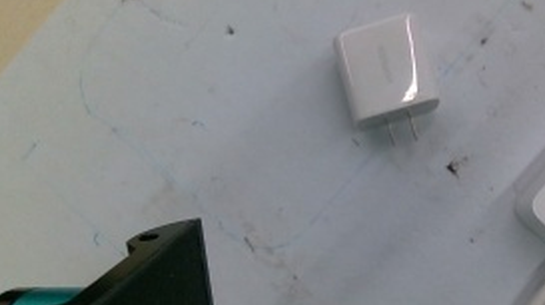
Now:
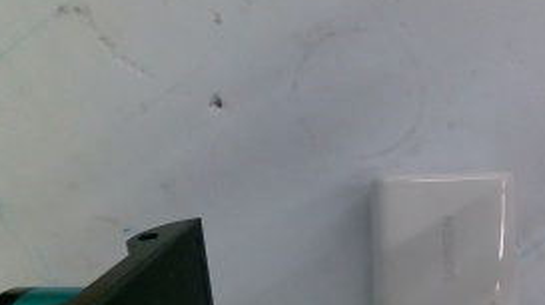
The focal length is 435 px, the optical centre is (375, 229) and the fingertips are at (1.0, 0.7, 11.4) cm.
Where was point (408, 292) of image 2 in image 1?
[366, 95]
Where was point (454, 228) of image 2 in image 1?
[385, 52]
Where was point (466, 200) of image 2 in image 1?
[387, 33]
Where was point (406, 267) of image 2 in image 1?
[362, 81]
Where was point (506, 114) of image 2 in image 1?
out of view
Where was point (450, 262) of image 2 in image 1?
[388, 72]
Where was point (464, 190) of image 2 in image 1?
[385, 28]
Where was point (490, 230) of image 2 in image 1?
[404, 45]
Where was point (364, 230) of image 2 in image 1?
[337, 80]
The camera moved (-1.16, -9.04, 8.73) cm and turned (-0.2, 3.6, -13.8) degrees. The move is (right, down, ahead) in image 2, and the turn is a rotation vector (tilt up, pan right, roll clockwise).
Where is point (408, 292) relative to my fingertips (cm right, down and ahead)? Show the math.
Same point in image 1: (366, 95)
Lens distortion: small
With the camera's turn undone = (366, 95) rotated by (0.2, -3.6, 13.8) degrees = (371, 92)
Disparity in y = 92 − 292 = -200 px
Pixels from centre = 92 − 229 = -137 px
Depth = (focal length × move down − pixels from centre × move ahead) / disparity = (435 × (-9.04) − (-137) × 8.73) / (-200) = (-3932.4 − (-1196.01)) / (-200) = -2736.39 / (-200) = 13.7 cm
Right of the camera = (x − centre x) × depth / focal length = (408 − 375) × 13.7 / 435 = 1.0 cm
Down from the camera = (y − centre y) × depth / focal length = (292 − 229) × 13.7 / 435 = 2.0 cm
From the fingertips = (right, down, depth) − fingertips = (1.0, 2.0, 13.7) − (1.0, 0.7, 11.4) = (0.0, 1.3, 2.3) cm
Between the fingers? no
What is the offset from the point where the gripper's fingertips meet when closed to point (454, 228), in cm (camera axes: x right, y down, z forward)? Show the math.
Same point in image 1: (385, 52)
Lens distortion: small
With the camera's turn undone = (385, 52) rotated by (0.2, -3.6, 13.8) degrees = (400, 55)
Disparity in y = 55 − 228 = -173 px
Pixels from centre = 55 − 229 = -174 px
Depth = (focal length × move down − pixels from centre × move ahead) / disparity = (435 × (-9.04) − (-174) × 8.73) / (-173) = (-3932.4 − (-1519.02)) / (-173) = -2413.38 / (-173) = 14.0 cm
Right of the camera = (x − centre x) × depth / focal length = (454 − 375) × 14.0 / 435 = 2.5 cm
Down from the camera = (y − centre y) × depth / focal length = (228 − 229) × 14.0 / 435 = 0.0 cm
From the fingertips = (right, down, depth) − fingertips = (2.5, 0.0, 14.0) − (1.0, 0.7, 11.4) = (1.5, -0.7, 2.6) cm
Between the fingers? no
